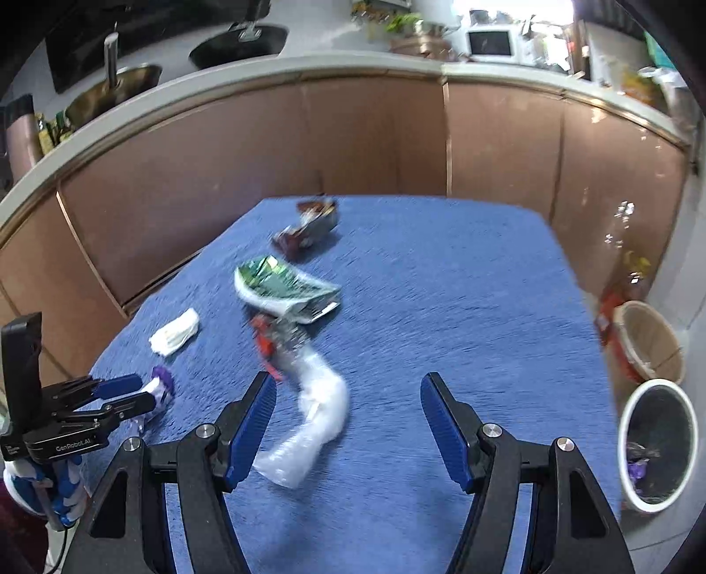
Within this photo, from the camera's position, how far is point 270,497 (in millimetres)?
145

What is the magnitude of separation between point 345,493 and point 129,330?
0.365 metres

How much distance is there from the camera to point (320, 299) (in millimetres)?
246

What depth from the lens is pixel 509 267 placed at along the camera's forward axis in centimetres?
27.7

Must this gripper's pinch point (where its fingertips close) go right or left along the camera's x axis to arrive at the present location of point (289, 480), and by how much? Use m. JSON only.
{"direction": "left", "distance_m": 0.035}

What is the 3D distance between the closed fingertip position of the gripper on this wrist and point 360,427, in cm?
6.9

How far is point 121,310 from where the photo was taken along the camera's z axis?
0.432 m

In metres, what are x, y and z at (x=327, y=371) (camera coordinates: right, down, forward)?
(-0.015, 0.045, 0.188)

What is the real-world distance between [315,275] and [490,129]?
2.801 feet

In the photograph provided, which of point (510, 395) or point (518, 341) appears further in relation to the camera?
point (518, 341)

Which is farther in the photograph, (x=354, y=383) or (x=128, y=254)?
(x=128, y=254)

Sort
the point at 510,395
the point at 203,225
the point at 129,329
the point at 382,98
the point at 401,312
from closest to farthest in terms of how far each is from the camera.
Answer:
the point at 510,395 < the point at 401,312 < the point at 129,329 < the point at 203,225 < the point at 382,98

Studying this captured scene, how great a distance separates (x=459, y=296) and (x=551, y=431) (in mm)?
158

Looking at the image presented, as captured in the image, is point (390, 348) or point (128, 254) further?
point (128, 254)

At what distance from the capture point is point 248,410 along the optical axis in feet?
0.280

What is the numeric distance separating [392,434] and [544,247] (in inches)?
12.60

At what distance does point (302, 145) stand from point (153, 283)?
0.460 meters

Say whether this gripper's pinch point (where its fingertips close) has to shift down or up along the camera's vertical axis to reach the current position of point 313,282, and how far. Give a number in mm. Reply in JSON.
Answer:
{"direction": "up", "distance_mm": 63}

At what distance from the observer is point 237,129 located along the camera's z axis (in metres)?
0.437

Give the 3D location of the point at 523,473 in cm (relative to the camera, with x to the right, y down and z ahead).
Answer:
(5.4, 5.1, 5.9)

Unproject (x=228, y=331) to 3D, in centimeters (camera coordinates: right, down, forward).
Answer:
(-12.9, 2.6, 27.2)

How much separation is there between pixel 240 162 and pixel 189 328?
400 millimetres

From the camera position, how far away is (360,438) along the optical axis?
0.172 meters

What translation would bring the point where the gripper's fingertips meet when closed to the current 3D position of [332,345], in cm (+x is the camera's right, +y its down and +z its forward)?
(-1.6, -0.3, 10.9)

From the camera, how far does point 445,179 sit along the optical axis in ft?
3.134

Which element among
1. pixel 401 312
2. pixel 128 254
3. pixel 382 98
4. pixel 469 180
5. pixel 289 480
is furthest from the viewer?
pixel 469 180

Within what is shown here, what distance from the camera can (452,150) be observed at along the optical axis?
0.856 m
